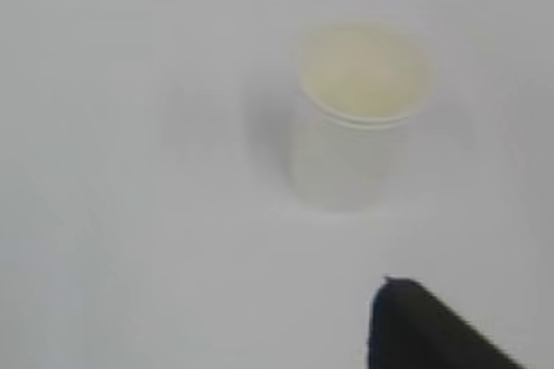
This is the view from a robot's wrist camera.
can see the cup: yes
